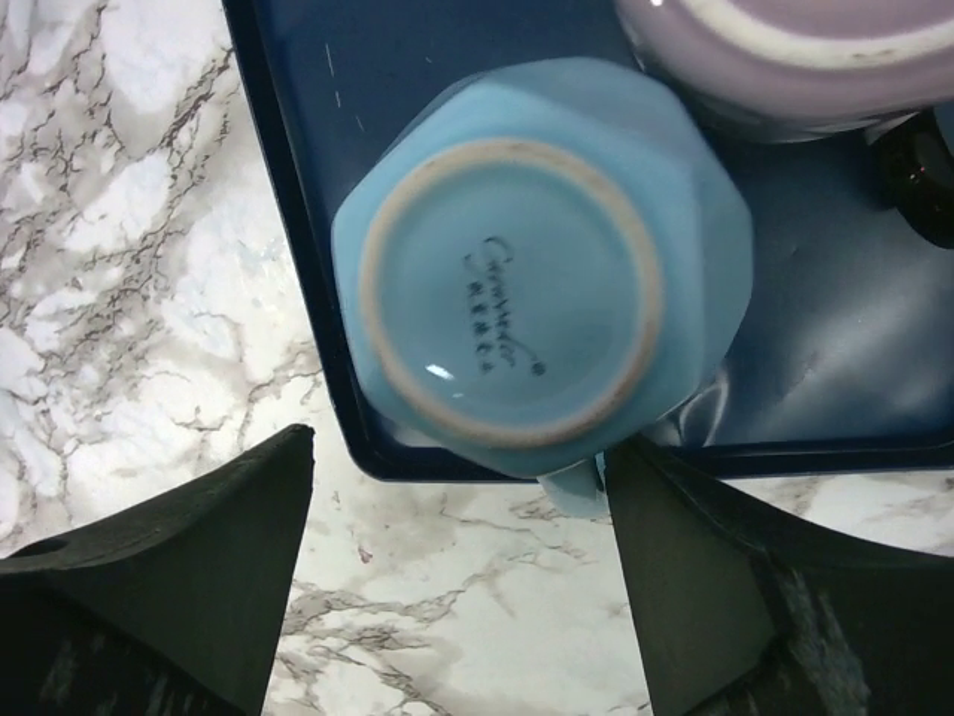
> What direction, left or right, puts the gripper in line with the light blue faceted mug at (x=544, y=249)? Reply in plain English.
Relative to the gripper, the light blue faceted mug at (x=544, y=249) is on the right.
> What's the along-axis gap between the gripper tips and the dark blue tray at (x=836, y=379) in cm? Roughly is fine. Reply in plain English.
The along-axis distance from the fingertips to the dark blue tray at (x=836, y=379) works out to 3 cm.
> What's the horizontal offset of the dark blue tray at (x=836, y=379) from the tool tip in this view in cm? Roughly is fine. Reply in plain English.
With respect to the gripper tips, the lateral displacement of the dark blue tray at (x=836, y=379) is 12 cm right.
